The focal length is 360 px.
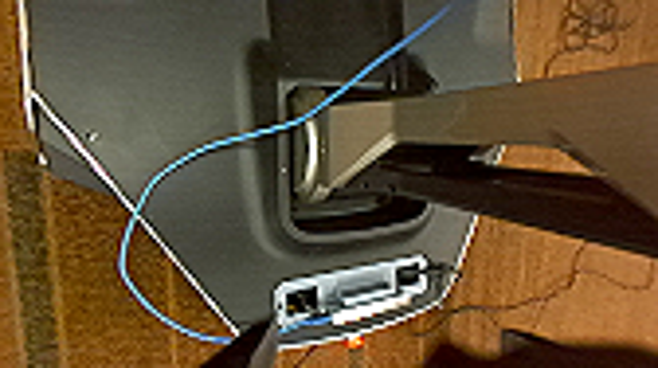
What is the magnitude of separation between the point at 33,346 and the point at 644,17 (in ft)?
6.000

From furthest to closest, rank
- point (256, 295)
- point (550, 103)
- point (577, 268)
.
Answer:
1. point (577, 268)
2. point (256, 295)
3. point (550, 103)

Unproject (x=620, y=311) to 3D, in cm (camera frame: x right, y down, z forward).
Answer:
(118.2, 51.5, 143.5)

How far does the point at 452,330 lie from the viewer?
105.6 cm

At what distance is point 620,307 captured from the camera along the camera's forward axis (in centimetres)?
142.9

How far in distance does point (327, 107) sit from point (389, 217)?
0.204 m

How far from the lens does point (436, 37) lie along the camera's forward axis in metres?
0.510

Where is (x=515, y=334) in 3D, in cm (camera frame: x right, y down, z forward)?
(5.5, 4.5, 10.5)

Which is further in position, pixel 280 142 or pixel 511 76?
pixel 511 76

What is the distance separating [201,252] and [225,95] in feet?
0.549

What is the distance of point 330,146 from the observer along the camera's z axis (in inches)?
12.27

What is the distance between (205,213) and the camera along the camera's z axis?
37.2cm

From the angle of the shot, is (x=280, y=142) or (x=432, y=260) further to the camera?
(x=432, y=260)

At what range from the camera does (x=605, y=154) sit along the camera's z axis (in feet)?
0.463

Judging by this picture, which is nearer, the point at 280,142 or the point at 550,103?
the point at 550,103

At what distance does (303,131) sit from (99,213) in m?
0.468

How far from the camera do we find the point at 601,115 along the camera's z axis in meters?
0.140

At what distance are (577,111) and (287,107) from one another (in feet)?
0.885

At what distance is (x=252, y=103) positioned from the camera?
379mm

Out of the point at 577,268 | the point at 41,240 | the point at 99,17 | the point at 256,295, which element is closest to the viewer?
the point at 99,17

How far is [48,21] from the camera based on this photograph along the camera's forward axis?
31.8 centimetres

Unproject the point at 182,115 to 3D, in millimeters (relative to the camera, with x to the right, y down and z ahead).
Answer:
(-149, -70, 361)

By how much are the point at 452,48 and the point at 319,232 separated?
1.116 feet
